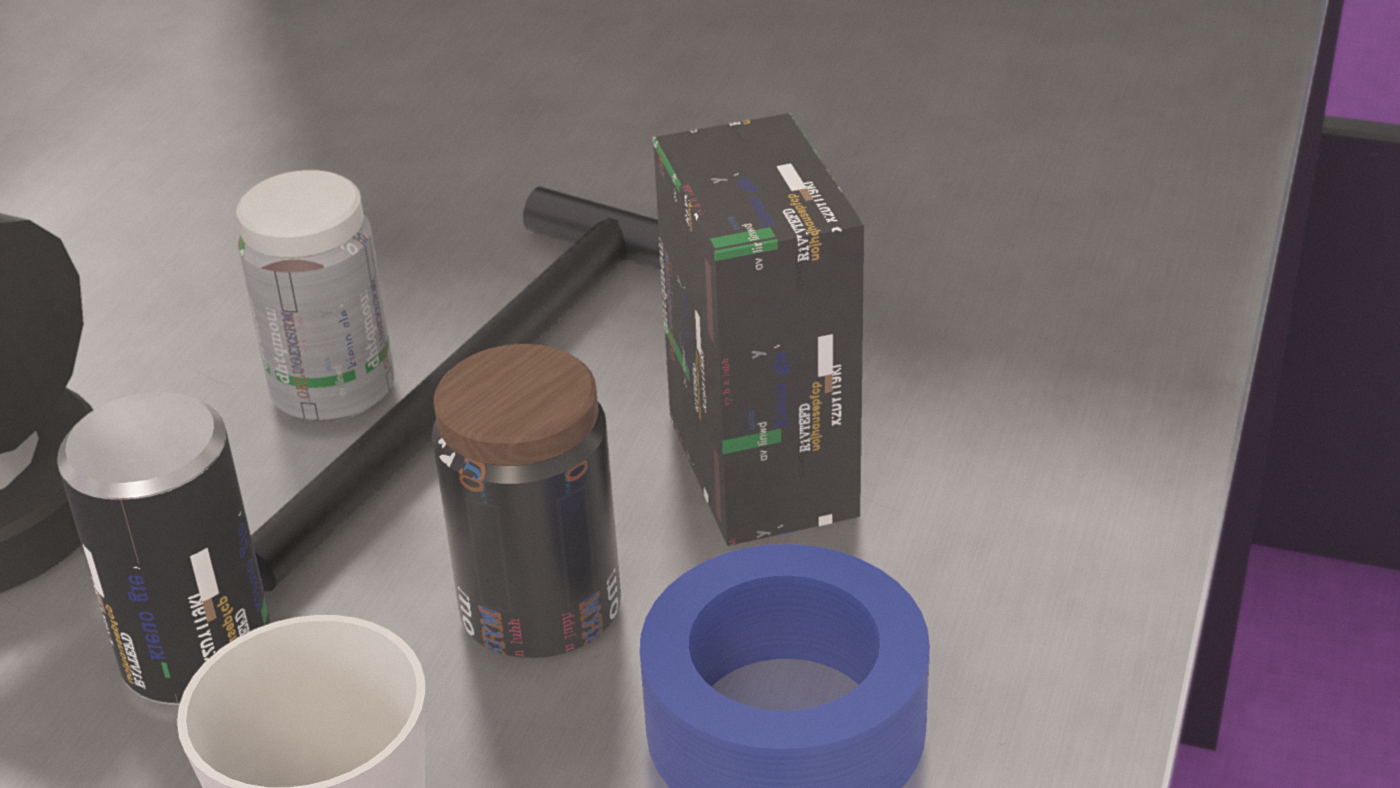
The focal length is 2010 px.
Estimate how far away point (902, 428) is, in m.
0.977
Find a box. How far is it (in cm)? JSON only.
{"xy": [762, 325], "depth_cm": 84.5}
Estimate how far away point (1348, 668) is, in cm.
198.0
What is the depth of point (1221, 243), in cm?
109.5
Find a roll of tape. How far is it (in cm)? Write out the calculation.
Pixel: (785, 623)
Edges: (641, 666), (928, 666)
Apparent span = 928 - 641 = 287 px
Real span ≈ 11.2 cm
Depth = focal length · real span / apparent span = 2010 · 11.2 / 287 = 78.4 cm
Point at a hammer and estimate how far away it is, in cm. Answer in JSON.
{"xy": [414, 415], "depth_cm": 96.2}
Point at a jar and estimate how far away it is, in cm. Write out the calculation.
Pixel: (315, 295)
Edges: (291, 172), (340, 419)
Apparent span = √((340 - 291)² + (419 - 172)²) = 252 px
Real span ≈ 12.3 cm
Depth = focal length · real span / apparent span = 2010 · 12.3 / 252 = 98.1 cm
